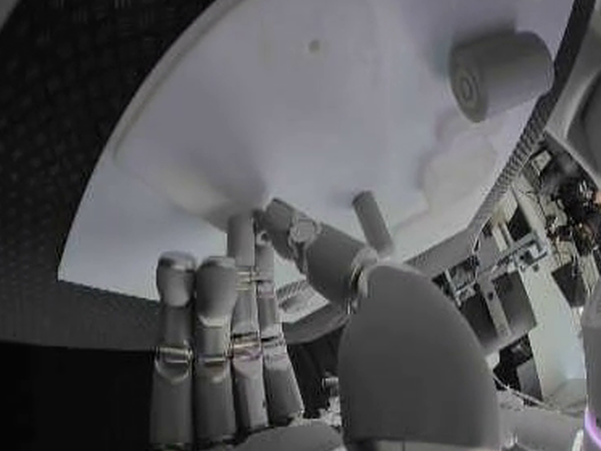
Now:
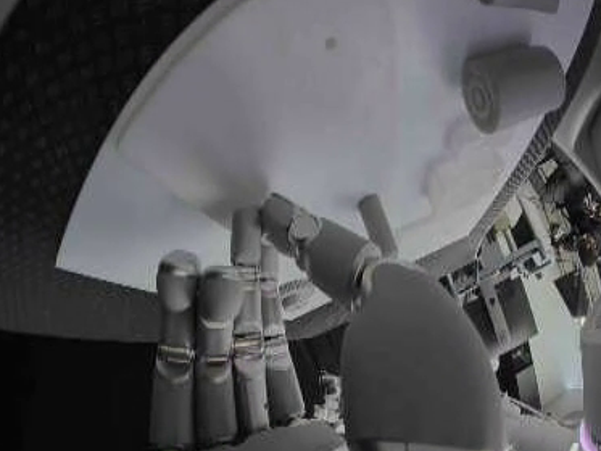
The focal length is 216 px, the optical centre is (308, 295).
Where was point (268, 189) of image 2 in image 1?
[266, 194]
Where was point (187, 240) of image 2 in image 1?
[185, 243]
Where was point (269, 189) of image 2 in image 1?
[268, 194]
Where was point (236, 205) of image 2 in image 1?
[233, 211]
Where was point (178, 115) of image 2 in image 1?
[172, 124]
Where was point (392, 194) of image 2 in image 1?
[386, 190]
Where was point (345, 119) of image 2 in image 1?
[335, 119]
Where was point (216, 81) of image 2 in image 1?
[208, 89]
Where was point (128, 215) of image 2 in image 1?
[127, 224]
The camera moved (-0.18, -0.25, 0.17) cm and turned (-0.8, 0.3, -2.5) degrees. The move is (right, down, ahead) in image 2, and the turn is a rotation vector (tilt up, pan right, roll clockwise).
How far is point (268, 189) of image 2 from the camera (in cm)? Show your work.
Same point in image 1: (266, 194)
Lens distortion: too large to triangulate
Depth by eye ≈ 11.5 cm
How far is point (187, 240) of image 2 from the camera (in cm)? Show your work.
Same point in image 1: (185, 243)
Lens distortion: too large to triangulate
Depth by eye ≈ 13.6 cm
